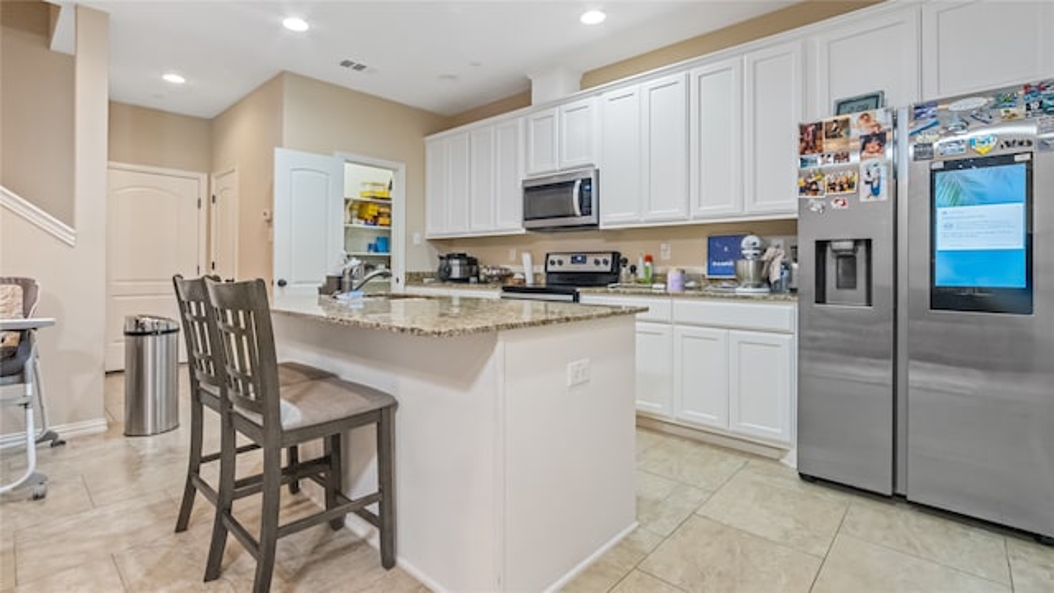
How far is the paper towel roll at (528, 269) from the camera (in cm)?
476.0
